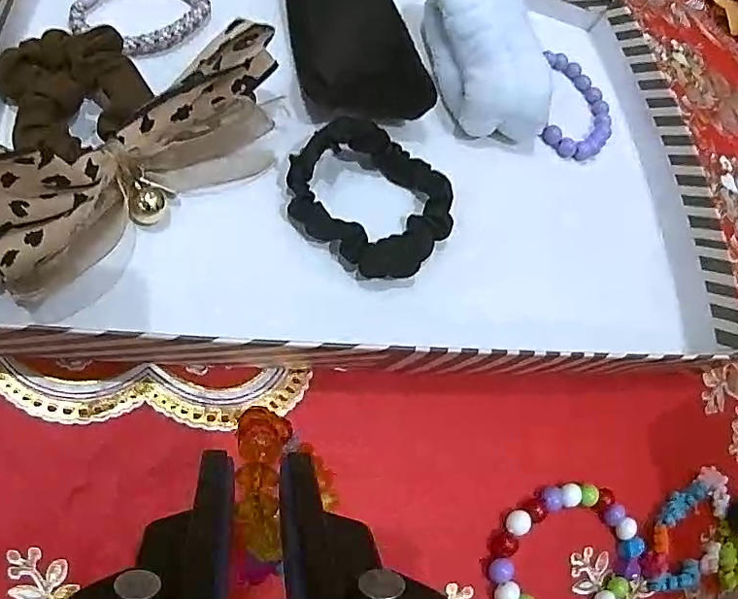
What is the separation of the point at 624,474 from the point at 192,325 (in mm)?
191

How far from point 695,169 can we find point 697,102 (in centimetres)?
13.8

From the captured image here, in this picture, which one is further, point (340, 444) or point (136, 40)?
point (136, 40)

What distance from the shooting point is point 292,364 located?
19.3 centimetres

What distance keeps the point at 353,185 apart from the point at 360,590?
185mm

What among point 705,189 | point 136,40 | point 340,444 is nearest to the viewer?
point 340,444

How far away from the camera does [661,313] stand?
0.906 feet

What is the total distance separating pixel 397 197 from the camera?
9.63 inches

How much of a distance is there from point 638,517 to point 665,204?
0.161 meters

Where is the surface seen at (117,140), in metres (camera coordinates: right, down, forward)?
(-0.087, -0.058, 0.193)

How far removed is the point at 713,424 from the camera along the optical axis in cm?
26.9

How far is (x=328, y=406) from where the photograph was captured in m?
0.205

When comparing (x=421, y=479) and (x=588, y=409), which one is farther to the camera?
(x=588, y=409)

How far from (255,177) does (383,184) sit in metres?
0.053

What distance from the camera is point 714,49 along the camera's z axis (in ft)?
1.383

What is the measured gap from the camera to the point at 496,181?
0.875ft

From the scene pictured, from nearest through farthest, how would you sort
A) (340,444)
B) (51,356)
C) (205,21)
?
(51,356) < (340,444) < (205,21)

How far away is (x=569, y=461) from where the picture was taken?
0.758 ft

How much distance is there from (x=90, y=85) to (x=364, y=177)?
0.377 feet

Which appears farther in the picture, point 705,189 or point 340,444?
point 705,189

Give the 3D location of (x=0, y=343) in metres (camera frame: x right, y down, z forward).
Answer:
(-0.110, 0.012, 0.155)

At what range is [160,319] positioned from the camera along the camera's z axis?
19.6 centimetres

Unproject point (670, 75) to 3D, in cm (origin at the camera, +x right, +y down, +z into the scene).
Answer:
(22.3, -15.9, 37.2)
